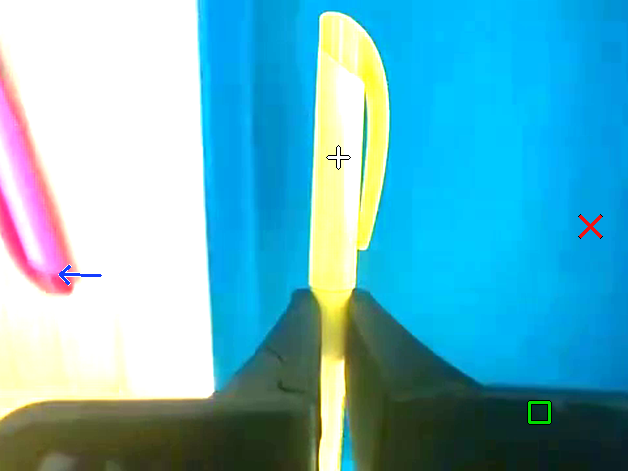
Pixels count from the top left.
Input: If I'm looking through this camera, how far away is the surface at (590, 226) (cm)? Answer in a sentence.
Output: The camera is 18.0 centimetres from the surface at (590, 226).
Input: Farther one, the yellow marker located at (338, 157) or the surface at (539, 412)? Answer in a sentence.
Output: The yellow marker located at (338, 157) is deeper.
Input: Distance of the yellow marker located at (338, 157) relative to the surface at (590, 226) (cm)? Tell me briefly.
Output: Approximately 13.5 centimetres.
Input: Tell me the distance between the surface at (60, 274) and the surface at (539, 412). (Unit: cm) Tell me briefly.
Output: Just about 15.8 centimetres.
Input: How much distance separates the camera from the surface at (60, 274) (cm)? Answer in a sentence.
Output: It's roughly 14.8 centimetres from the lens.
